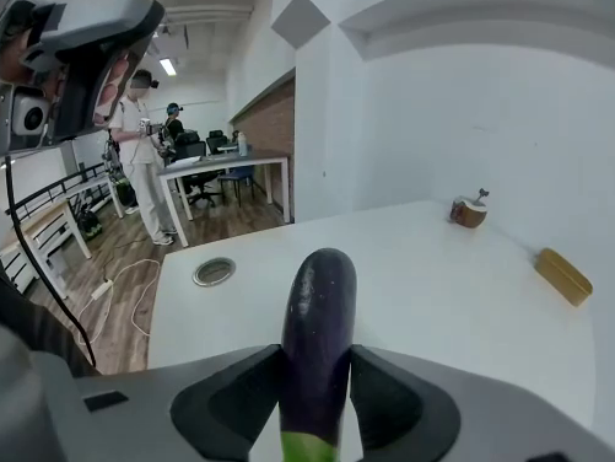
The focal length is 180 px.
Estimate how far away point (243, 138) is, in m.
1.576
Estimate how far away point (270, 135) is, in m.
2.177
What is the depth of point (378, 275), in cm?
27.8
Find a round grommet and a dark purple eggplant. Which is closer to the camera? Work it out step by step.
Round grommet: at (215, 270), depth ≈ 26.9 cm
Dark purple eggplant: at (319, 347), depth ≈ 9.6 cm
Depths: 9.6 < 26.9
Closer: dark purple eggplant
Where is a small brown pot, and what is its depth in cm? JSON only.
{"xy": [468, 210], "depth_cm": 41.4}
